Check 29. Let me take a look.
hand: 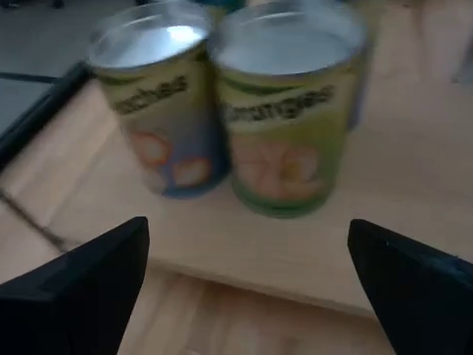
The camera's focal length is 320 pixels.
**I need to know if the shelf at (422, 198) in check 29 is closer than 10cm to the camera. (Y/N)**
N

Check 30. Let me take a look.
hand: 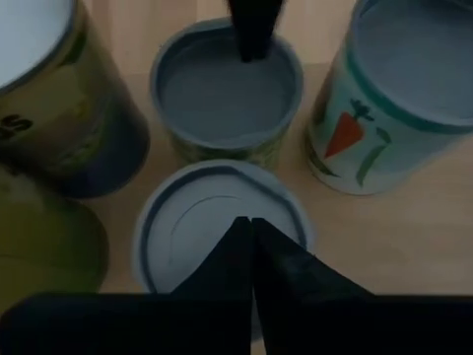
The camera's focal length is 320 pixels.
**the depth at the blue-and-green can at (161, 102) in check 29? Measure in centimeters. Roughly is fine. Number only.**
16

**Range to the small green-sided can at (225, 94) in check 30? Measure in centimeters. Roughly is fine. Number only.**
14

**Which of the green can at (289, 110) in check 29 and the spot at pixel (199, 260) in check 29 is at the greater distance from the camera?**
spot at pixel (199, 260) in check 29

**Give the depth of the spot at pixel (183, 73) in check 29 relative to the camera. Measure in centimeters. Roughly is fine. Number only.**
15

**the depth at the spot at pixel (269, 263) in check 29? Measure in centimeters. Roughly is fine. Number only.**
18

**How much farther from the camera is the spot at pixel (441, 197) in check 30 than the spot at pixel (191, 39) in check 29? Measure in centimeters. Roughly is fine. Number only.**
3

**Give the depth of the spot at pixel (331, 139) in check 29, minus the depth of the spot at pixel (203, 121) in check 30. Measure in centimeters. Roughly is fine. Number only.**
3

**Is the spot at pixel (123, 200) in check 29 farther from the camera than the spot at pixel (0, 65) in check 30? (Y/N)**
Y

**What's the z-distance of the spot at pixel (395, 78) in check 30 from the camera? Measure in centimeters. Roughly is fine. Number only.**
11

